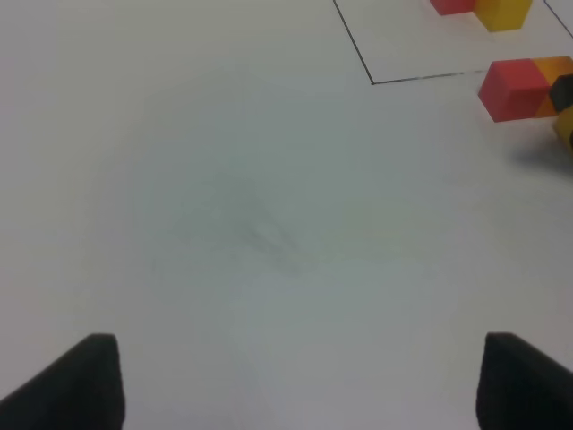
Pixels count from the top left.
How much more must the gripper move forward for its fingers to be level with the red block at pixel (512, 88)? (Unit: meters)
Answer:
0.289
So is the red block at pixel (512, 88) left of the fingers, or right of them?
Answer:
right
